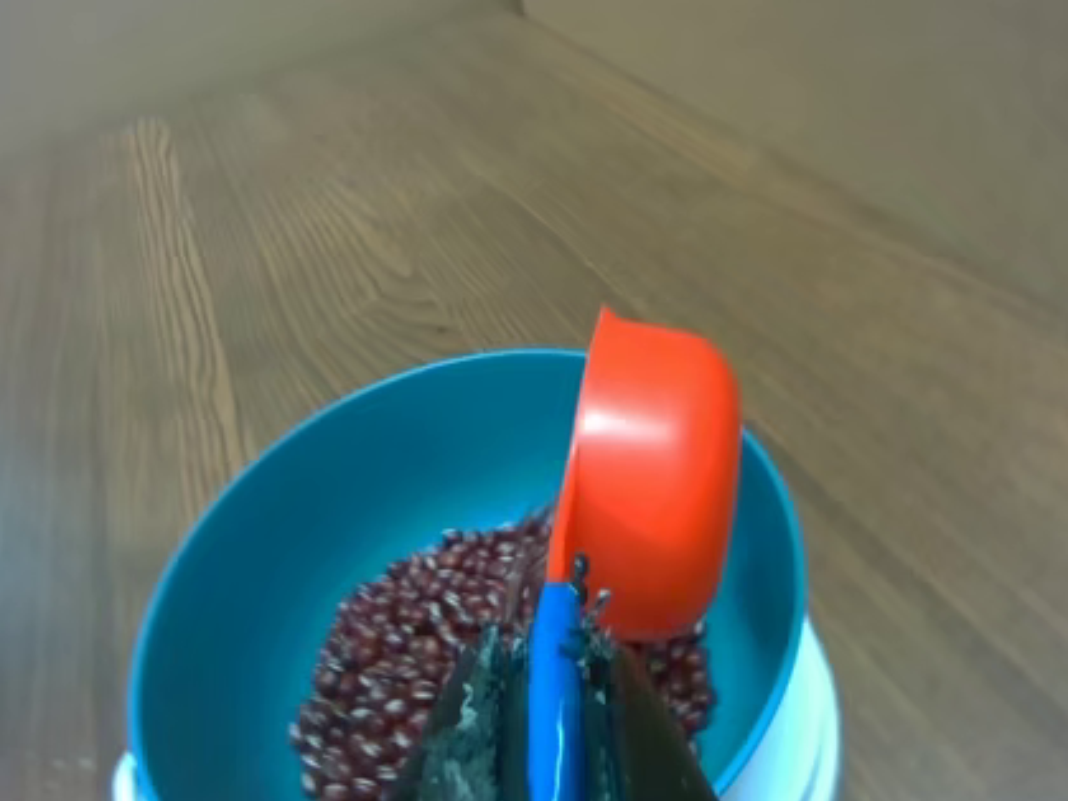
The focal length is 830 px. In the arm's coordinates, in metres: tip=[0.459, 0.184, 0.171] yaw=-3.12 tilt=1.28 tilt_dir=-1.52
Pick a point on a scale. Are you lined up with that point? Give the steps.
Scale: pixel (779, 794)
Where the gripper would land if lowered straight down: (576, 688)
Offset right in the picture ≈ 0.038 m
Offset up in the picture ≈ 0.043 m (measured in the arm's xy plane; from this camera angle, the point appears below the landing spot)
Picture right, in the arm's axes = (cos(yaw), sin(yaw)) = (cos(-3.12), sin(-3.12)) = (-1.000, -0.022)
Picture up, in the arm's axes = (-sin(yaw), cos(yaw)) = (0.022, -1.000)
Move = offset right × picture right + offset up × picture up = 0.038 × (-1.000, -0.022) + 0.043 × (0.022, -1.000) = (-0.037, -0.044) m
New position = tip + move = (0.459, 0.184) + (-0.037, -0.044) = (0.422, 0.140) m
Distance to move = √((-0.037)² + (-0.044)²) = 0.057 m
Lined up (within 0.02 m)? 0.057 ≥ 0.02, so no
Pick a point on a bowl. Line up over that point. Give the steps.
Bowl: pixel (436, 451)
Where the gripper would land if lowered straight down: (576, 688)
Offset right in the picture ≈ -0.061 m
Offset up in the picture ≈ 0.148 m
Picture right, in the arm's axes = (cos(yaw), sin(yaw)) = (cos(-3.12), sin(-3.12)) = (-1.000, -0.022)
Picture up, in the arm's axes = (-sin(yaw), cos(yaw)) = (0.022, -1.000)
Move = offset right × picture right + offset up × picture up = -0.061 × (-1.000, -0.022) + 0.148 × (0.022, -1.000) = (0.064, -0.147) m
New position = tip + move = (0.459, 0.184) + (0.064, -0.147) = (0.523, 0.037) m
Distance to move = √(0.064² + (-0.147)²) = 0.160 m
Already lined up (within 0.02 m)? 0.160 ≥ 0.02, so no
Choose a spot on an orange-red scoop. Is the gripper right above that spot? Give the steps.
Orange-red scoop: pixel (649, 481)
Where the gripper would land if lowered straight down: (576, 688)
Offset right in the picture ≈ 0.010 m
Offset up in the picture ≈ 0.048 m
Picture right, in the arm's axes = (cos(yaw), sin(yaw)) = (cos(-3.12), sin(-3.12)) = (-1.000, -0.022)
Picture up, in the arm's axes = (-sin(yaw), cos(yaw)) = (0.022, -1.000)
Move = offset right × picture right + offset up × picture up = 0.010 × (-1.000, -0.022) + 0.048 × (0.022, -1.000) = (-0.009, -0.048) m
New position = tip + move = (0.459, 0.184) + (-0.009, -0.048) = (0.450, 0.136) m
Distance to move = √((-0.009)² + (-0.048)²) = 0.049 m
Lined up (within 0.02 m)? 0.049 ≥ 0.02, so no
